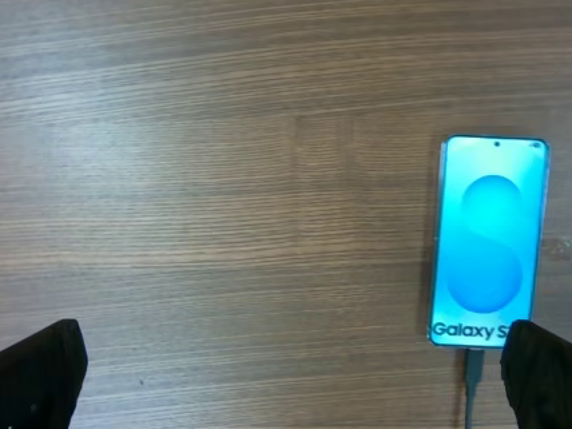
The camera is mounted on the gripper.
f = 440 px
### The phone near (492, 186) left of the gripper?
No.

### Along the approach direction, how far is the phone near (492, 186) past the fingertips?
188 mm.

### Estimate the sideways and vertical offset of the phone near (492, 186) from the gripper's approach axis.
Right by 129 mm; down by 52 mm.

